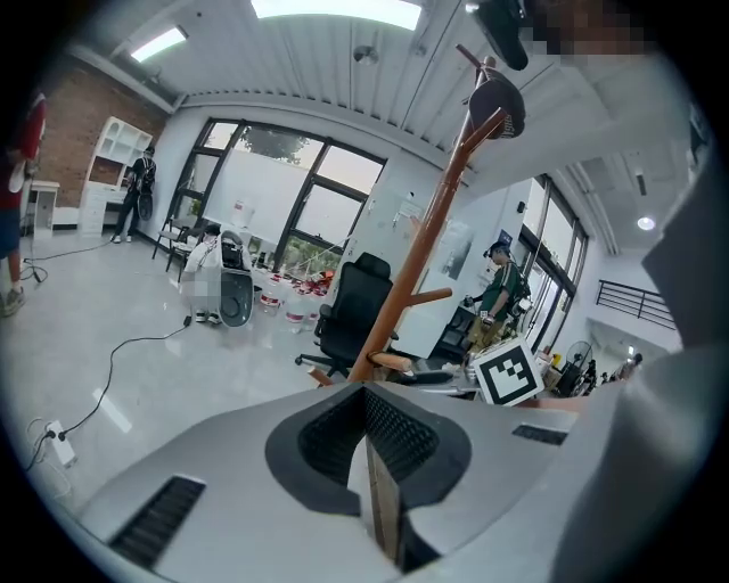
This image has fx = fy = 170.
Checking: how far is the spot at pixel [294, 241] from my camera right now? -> around 241cm
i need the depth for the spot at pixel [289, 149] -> around 210cm
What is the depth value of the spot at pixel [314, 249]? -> around 246cm
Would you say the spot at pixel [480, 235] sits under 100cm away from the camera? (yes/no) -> no
